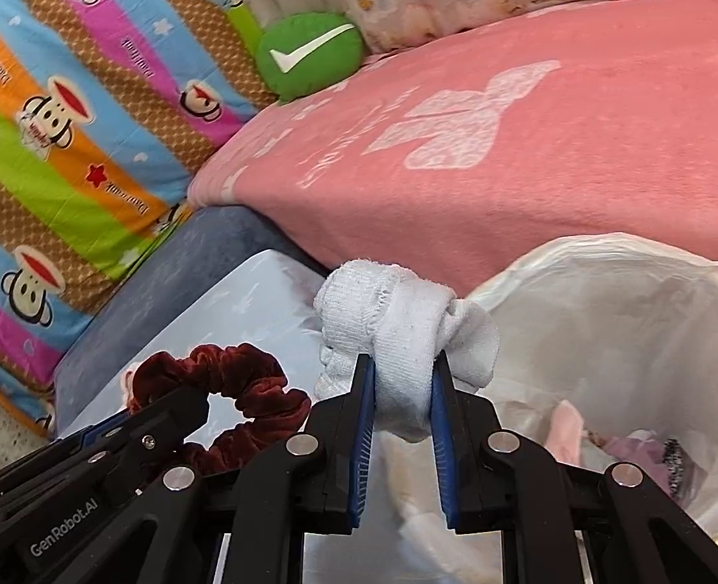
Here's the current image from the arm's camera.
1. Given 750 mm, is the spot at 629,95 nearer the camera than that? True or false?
True
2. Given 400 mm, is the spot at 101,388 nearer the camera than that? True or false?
False
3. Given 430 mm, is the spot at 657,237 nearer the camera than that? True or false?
True
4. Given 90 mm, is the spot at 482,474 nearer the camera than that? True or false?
True
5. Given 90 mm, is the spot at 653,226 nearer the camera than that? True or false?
False
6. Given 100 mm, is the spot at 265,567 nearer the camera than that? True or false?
True
